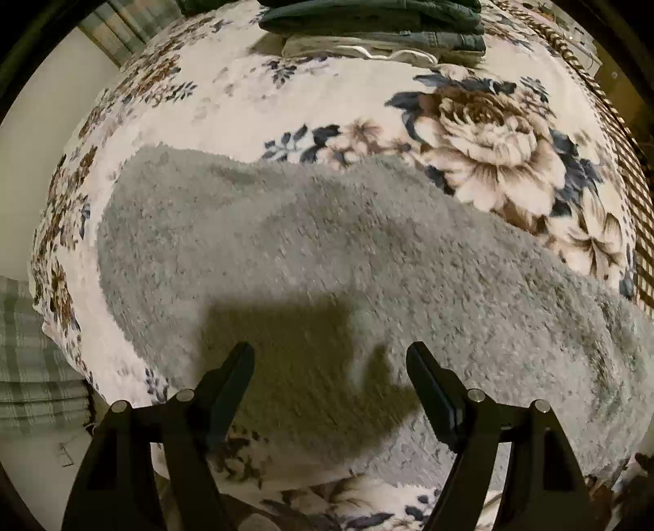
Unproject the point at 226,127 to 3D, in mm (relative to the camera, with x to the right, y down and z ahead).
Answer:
(-135, -202, 274)

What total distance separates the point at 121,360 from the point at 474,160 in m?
0.520

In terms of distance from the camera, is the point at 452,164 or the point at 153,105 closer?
the point at 452,164

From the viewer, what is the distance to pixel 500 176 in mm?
191

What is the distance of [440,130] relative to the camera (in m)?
0.215

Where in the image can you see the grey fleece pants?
(327,262)

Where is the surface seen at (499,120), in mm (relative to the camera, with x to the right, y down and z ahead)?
(215, -194, 204)

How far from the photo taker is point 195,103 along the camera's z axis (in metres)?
0.318

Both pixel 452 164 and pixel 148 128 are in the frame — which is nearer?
pixel 452 164

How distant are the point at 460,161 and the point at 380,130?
3.54 inches

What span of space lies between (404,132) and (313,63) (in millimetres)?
209

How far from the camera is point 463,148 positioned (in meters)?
0.205

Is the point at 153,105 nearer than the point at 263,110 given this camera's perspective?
No

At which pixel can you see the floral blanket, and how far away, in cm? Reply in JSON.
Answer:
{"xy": [490, 135], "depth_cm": 20.1}

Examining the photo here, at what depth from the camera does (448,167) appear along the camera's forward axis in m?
0.205

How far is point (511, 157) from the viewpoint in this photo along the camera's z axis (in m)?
0.191

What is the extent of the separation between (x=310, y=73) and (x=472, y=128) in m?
0.235

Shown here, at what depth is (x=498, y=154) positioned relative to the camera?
0.195 metres

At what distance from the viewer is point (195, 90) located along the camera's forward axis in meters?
0.334
